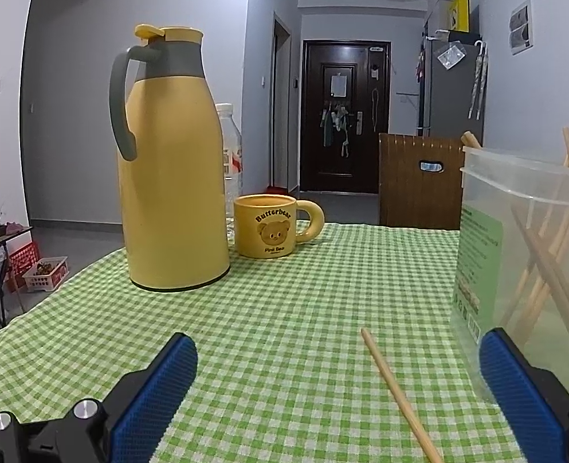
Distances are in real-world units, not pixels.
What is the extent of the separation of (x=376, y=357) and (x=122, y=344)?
0.23m

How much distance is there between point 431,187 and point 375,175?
3.56 m

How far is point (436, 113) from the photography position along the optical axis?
268.8 centimetres

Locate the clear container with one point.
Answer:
[558, 261]

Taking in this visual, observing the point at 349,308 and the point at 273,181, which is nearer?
the point at 349,308

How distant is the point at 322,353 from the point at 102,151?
331.0 centimetres

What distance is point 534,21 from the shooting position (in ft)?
4.76

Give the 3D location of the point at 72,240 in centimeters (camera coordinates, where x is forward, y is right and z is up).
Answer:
(299.9, -208.9, -7.5)

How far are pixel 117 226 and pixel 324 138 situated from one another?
2.88 metres

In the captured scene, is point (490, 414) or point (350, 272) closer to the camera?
point (490, 414)

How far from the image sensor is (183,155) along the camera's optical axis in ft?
1.23

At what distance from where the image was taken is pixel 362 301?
375 mm

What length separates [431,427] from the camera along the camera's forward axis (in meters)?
0.20

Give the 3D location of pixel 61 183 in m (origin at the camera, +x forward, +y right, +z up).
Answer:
(3.183, -2.402, 0.499)

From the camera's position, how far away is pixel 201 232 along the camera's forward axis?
0.41 meters

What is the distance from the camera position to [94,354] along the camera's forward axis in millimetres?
278

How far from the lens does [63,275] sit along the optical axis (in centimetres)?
218.2

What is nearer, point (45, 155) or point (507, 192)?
point (507, 192)
